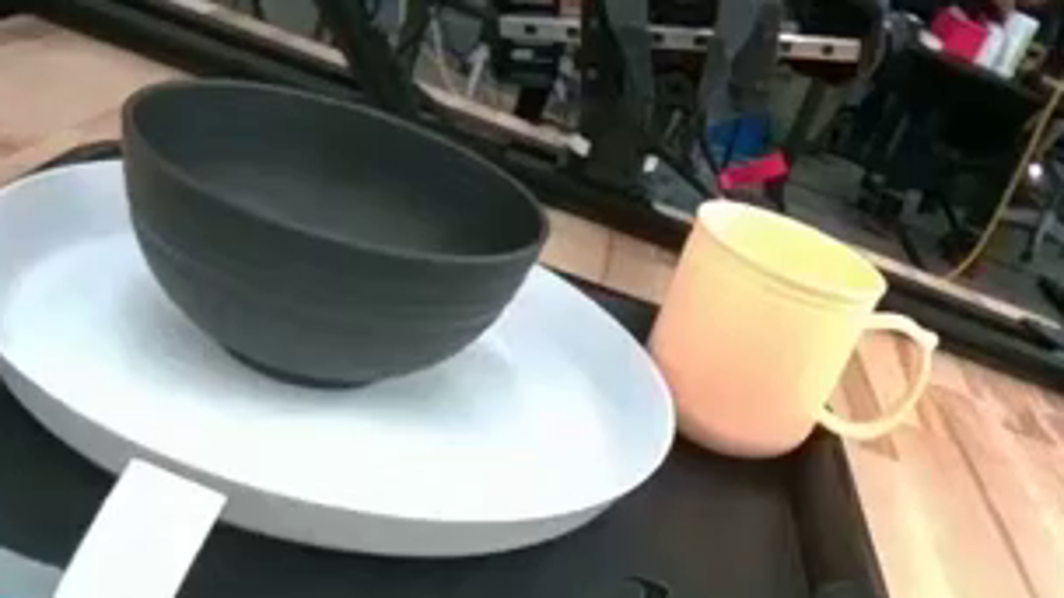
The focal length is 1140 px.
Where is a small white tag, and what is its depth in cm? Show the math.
Pixel: (145, 540)
Opposite edges: (93, 523), (186, 571)
Span in pixels = √((186 - 93)² + (571 - 523)²) = 105 px
Physical span ≈ 2.6 cm
Distance = focal length · physical span / span in pixels = 1140 · 2.6 / 105 = 28.2 cm
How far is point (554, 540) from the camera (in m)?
0.402
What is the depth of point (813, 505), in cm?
47.9
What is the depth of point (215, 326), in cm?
37.9
